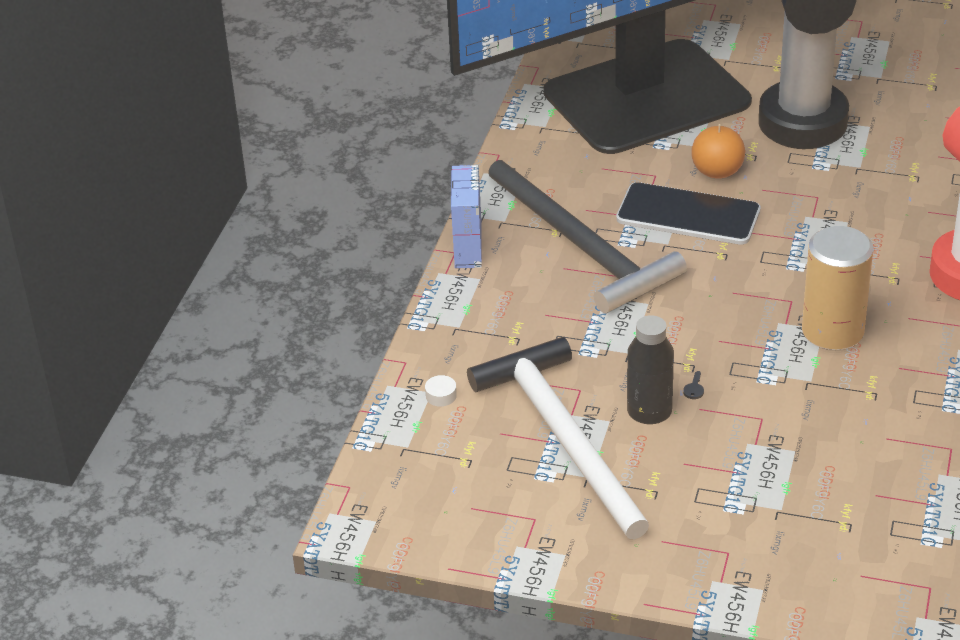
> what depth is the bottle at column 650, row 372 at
approx. 2.08m
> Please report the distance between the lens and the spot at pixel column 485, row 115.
approx. 4.12m
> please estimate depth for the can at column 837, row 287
approx. 2.14m
